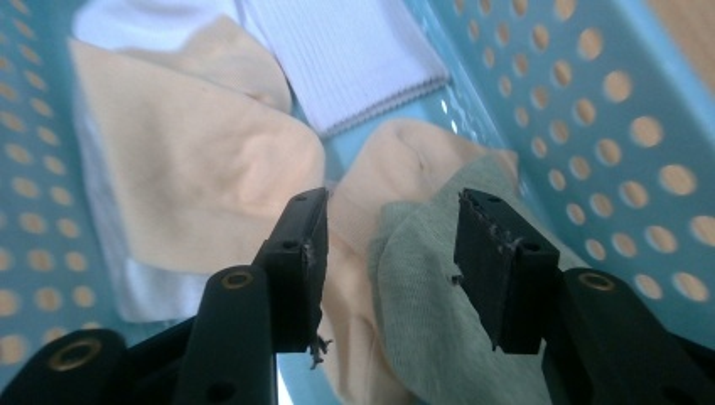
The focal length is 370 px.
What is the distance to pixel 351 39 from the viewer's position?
0.592 ft

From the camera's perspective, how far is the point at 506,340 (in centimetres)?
7.5

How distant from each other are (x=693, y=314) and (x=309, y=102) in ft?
0.53

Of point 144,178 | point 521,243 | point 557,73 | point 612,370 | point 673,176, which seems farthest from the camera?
point 144,178

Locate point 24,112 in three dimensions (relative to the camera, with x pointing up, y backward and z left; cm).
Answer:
(3.8, -15.5, 14.2)

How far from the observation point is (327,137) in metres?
0.17

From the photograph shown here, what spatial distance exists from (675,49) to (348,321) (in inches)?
5.12

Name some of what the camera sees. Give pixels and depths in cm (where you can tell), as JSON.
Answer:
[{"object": "peach sock", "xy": [194, 169], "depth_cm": 15.5}, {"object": "green sock", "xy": [422, 296]}]

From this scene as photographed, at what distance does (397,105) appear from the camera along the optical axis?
0.576ft

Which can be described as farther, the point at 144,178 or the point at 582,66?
the point at 144,178

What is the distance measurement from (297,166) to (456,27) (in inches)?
3.97

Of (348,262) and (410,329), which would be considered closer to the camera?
(410,329)

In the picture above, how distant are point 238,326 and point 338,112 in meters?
0.13

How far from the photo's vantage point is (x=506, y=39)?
0.469 feet

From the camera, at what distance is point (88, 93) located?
5.79 inches

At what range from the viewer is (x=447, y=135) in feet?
0.55

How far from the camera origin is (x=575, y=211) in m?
0.14

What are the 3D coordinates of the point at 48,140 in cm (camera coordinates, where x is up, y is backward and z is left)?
(2.7, -16.1, 13.7)
